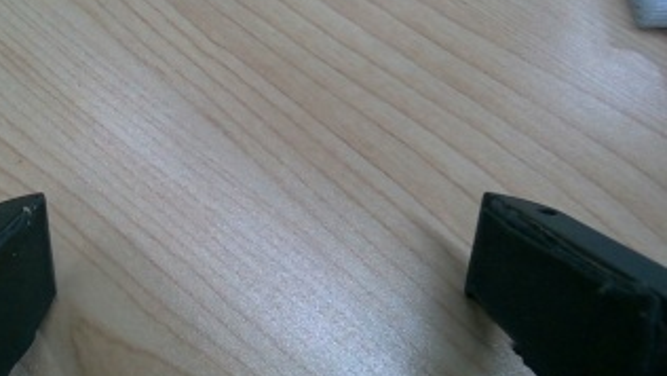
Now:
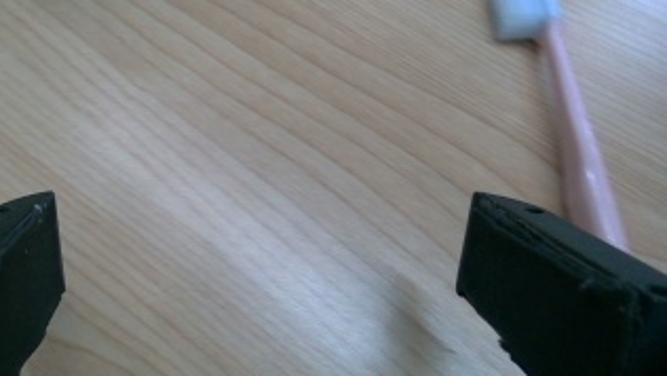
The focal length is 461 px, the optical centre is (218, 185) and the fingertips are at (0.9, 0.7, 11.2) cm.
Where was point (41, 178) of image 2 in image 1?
[95, 138]
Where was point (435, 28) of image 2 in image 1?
[564, 8]
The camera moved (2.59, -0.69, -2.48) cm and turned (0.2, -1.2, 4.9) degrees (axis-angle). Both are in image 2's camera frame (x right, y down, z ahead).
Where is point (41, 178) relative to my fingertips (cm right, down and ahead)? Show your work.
Same point in image 1: (95, 138)
Lens distortion: small
Without the rotation = (95, 138) rotated by (-0.2, 1.2, -4.9) degrees = (102, 150)
Disparity in x = 102 - 41 = 61 px
Pixels from centre = 102 - 218 = -116 px
Depth = (focal length * move right - pixels from centre * move ahead) / disparity = (461 * 2.59 - (-116) * (-2.48)) / 61 = (1193.99 - 287.68) / 61 = 906.31 / 61 = 14.9 cm
Right of the camera = (x - centre x) * depth / focal length = (41 - 218) * 14.9 / 461 = -5.7 cm
Down from the camera = (y - centre y) * depth / focal length = (178 - 185) * 14.9 / 461 = -0.2 cm
Offset = (right, down, depth) - fingertips = (-5.7, -0.2, 14.9) - (0.9, 0.7, 11.2) = (-6.6, -0.9, 3.7) cm
If I closed now, would that point be between the fingertips? no
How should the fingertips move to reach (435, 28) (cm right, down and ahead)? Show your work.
Same point in image 1: (564, 8)
Lens distortion: small
Without the rotation = (564, 8) rotated by (-0.2, 1.2, -4.9) degrees = (562, -23)
Disparity in x = 562 - 435 = 127 px
Pixels from centre = 562 - 218 = 344 px
Depth = (focal length * move right - pixels from centre * move ahead) / disparity = (461 * 2.59 - 344 * (-2.48)) / 127 = (1193.99 - (-853.12)) / 127 = 2047.11 / 127 = 16.1 cm
Right of the camera = (x - centre x) * depth / focal length = (435 - 218) * 16.1 / 461 = 7.6 cm
Down from the camera = (y - centre y) * depth / focal length = (28 - 185) * 16.1 / 461 = -5.5 cm
Offset = (right, down, depth) - fingertips = (7.6, -5.5, 16.1) - (0.9, 0.7, 11.2) = (6.7, -6.2, 4.9) cm
If I closed now, would that point be between the fingertips? no
